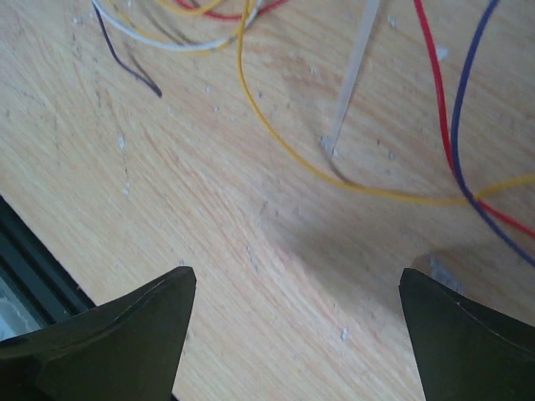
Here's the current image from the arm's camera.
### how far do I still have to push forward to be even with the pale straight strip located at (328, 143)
The remaining forward travel before the fingers are even with the pale straight strip located at (328, 143) is 5.2 centimeters.

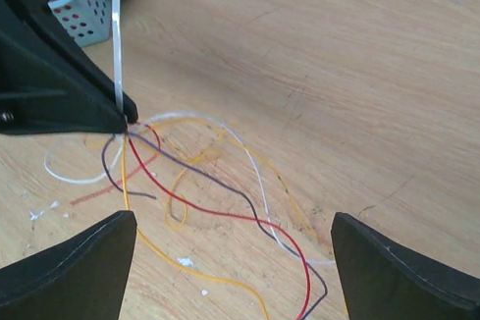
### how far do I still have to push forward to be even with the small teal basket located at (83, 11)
The remaining forward travel before the fingers are even with the small teal basket located at (83, 11) is 38.6 centimeters.

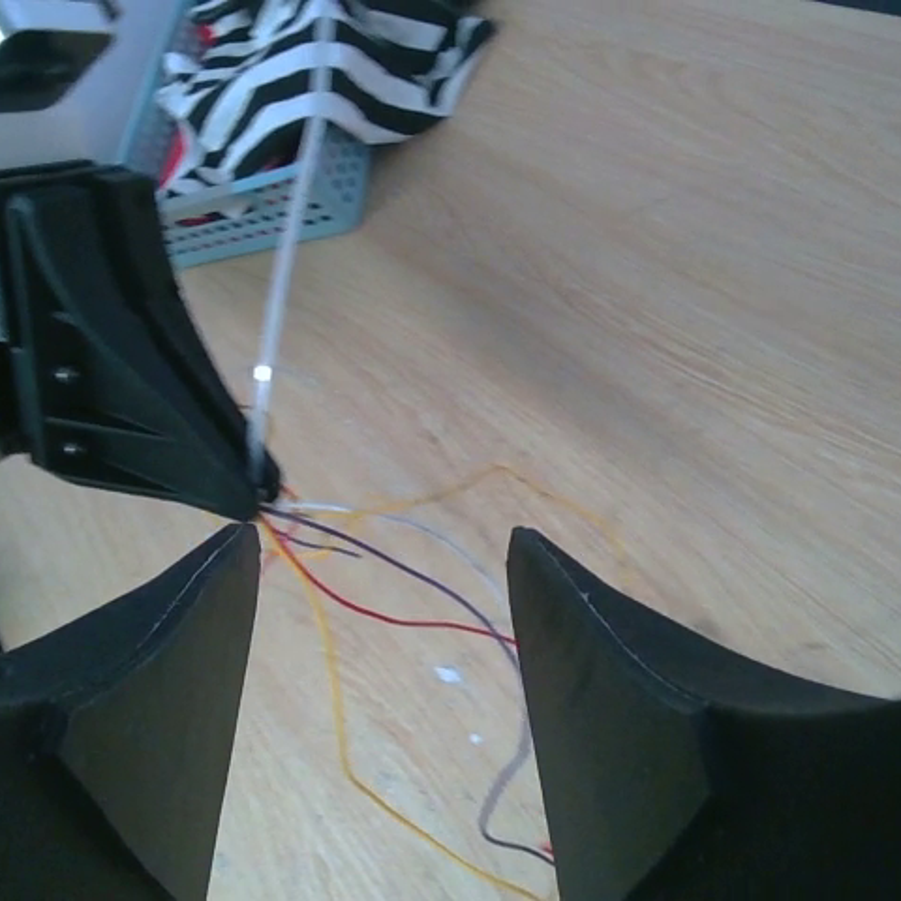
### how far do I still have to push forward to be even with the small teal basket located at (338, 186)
The remaining forward travel before the fingers are even with the small teal basket located at (338, 186) is 41.6 centimeters.

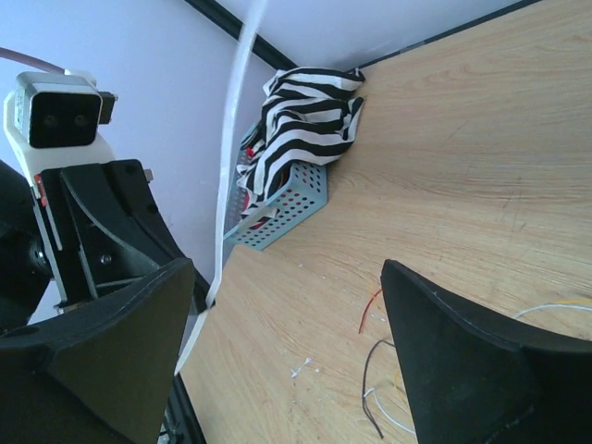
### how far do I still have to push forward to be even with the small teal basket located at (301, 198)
The remaining forward travel before the fingers are even with the small teal basket located at (301, 198) is 31.1 centimeters.

